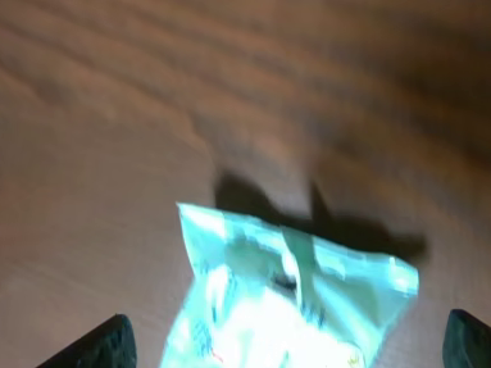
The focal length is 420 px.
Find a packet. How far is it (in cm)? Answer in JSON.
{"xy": [295, 304], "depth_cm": 13.2}
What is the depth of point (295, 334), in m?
0.133
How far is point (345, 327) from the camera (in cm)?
13.2
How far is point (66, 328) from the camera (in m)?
0.195
